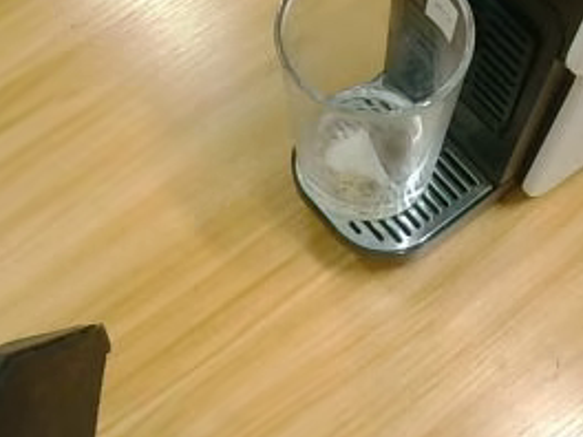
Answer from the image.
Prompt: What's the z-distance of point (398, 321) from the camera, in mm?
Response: The depth is 317 millimetres.

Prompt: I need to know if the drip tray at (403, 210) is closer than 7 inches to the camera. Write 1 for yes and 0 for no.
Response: 0

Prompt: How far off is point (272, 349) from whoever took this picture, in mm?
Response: Around 313 millimetres.

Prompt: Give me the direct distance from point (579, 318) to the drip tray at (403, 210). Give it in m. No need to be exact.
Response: Roughly 0.10 metres.

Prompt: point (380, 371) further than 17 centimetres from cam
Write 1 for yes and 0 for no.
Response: 1

